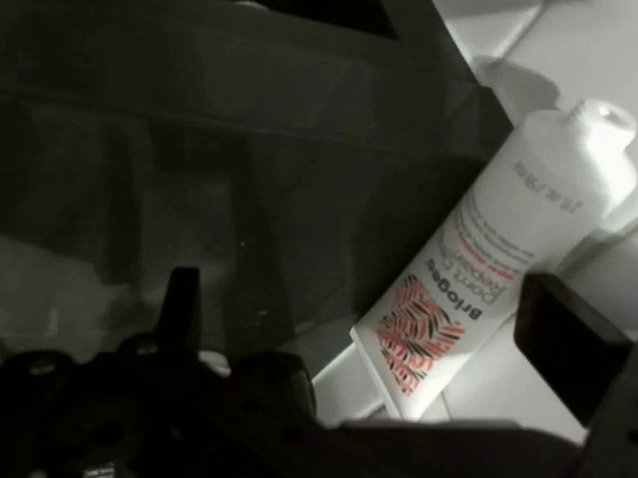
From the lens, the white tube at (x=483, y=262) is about 0.163 metres away.
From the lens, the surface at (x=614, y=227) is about 0.162 metres away.
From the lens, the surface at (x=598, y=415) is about 0.095 metres away.
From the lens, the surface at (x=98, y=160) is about 0.136 metres away.
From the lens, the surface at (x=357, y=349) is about 0.255 metres away.
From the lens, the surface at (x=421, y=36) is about 0.209 metres away.
